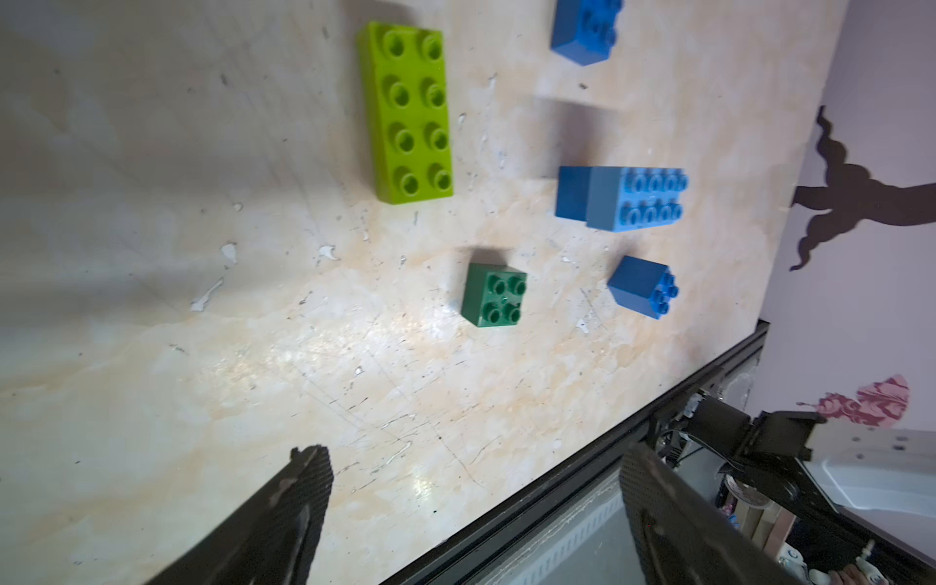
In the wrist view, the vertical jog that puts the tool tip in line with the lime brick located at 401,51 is 4 inches up.
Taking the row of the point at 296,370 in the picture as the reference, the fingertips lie below it.
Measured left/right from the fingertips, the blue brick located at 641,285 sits 5 inches to the right.
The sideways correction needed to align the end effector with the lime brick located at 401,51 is 1 inch to the left.
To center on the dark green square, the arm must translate right.
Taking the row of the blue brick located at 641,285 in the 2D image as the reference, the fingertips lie below it.
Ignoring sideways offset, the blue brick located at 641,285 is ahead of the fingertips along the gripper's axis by 7 inches.
